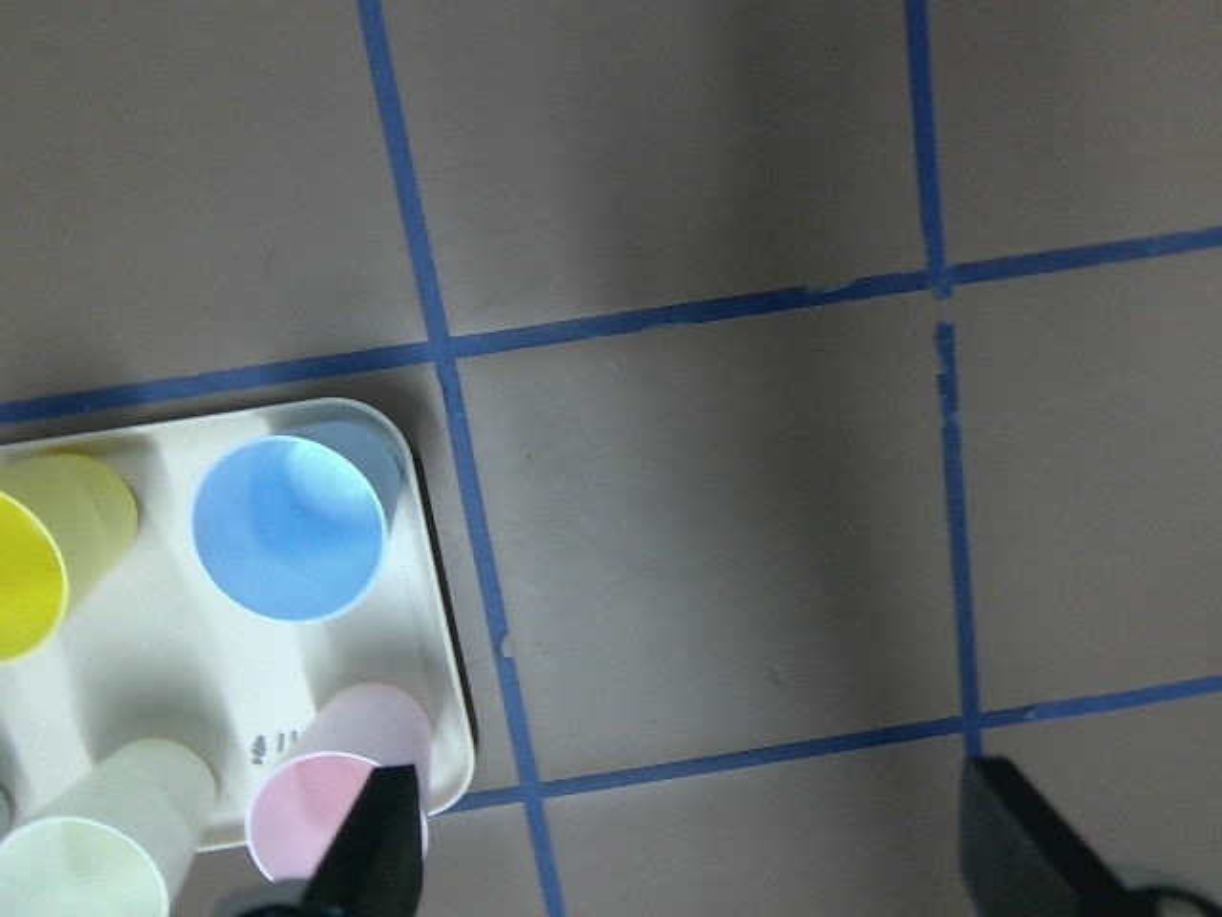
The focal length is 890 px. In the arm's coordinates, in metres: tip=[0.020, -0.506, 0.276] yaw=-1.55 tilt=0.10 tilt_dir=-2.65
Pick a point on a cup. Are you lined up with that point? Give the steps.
Cup: pixel (107, 851)
Spot straight below the gripper: (619, 466)
Gap right in the image ≈ -0.226 m
Gap up in the image ≈ -0.144 m
Image right, in the arm's axes = (cos(yaw), sin(yaw)) = (cos(-1.55), sin(-1.55)) = (0.021, -1.000)
Image up, in the arm's axes = (-sin(yaw), cos(yaw)) = (1.000, 0.021)
Move = gap right * image right + gap up * image up = -0.226 * (0.021, -1.000) + (-0.144) * (1.000, 0.021) = (-0.149, 0.223) m
Target = tip + move = (0.020, -0.506) + (-0.149, 0.223) = (-0.129, -0.283) m
Length of the move = sqrt((-0.149)^2 + 0.223^2) = 0.268 m
Lined up (within 0.02 m)? 0.268 >= 0.02, so no
